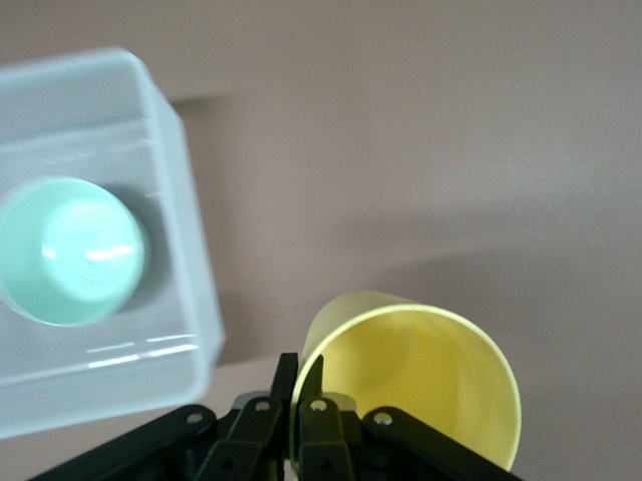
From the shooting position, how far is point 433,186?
362 millimetres

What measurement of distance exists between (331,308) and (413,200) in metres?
0.198

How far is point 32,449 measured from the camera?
358mm

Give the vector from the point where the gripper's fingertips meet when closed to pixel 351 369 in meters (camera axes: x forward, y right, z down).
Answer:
(0.049, 0.025, 0.006)

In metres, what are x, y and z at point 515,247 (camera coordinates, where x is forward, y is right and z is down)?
(0.366, 0.181, 0.002)

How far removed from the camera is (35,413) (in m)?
0.292

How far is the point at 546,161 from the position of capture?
365mm

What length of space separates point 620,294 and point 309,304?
0.300 metres

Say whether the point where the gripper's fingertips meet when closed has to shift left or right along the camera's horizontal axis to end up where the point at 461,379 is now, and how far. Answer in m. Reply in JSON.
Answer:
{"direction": "right", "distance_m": 0.073}

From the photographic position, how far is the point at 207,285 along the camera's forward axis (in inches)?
13.42

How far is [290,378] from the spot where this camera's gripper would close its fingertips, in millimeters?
29

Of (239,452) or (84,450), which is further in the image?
(84,450)

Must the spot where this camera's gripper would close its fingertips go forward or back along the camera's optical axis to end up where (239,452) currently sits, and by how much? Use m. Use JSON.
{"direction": "back", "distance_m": 0.075}

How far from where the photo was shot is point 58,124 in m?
0.334

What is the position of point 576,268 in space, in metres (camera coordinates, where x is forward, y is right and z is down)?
(0.369, 0.241, 0.022)

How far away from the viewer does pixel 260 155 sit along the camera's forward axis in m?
0.356

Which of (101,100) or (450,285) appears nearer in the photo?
(101,100)

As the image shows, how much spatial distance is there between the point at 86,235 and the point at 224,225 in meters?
0.126

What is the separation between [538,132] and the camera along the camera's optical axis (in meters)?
0.364

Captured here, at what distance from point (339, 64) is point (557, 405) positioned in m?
0.385

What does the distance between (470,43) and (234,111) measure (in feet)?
0.750

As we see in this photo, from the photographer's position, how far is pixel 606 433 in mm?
375

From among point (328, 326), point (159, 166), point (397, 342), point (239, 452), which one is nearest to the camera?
point (239, 452)

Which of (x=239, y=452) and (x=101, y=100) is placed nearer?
(x=239, y=452)

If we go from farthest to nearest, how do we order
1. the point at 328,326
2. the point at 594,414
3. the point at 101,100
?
the point at 594,414 → the point at 101,100 → the point at 328,326

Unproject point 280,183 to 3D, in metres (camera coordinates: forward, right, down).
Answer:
(0.357, -0.040, -0.056)

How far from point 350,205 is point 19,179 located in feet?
0.991
